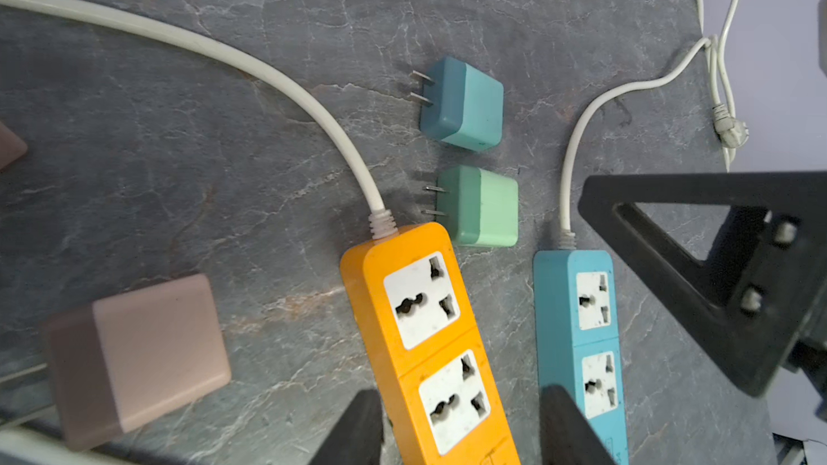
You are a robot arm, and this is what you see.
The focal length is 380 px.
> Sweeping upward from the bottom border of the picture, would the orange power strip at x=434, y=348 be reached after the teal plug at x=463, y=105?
no
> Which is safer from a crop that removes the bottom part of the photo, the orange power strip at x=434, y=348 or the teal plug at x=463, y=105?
the teal plug
